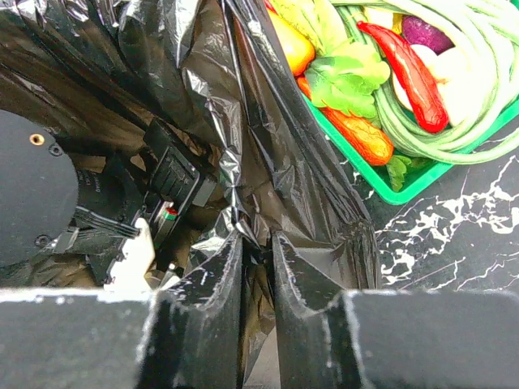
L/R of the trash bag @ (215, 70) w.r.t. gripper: left
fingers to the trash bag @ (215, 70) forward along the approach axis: 5.0 centimetres
